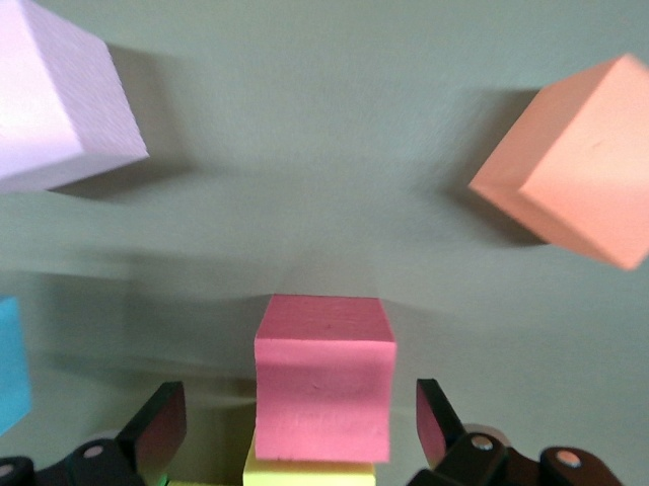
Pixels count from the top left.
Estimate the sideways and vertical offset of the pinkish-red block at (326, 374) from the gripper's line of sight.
Right: 10 mm; up: 5 mm
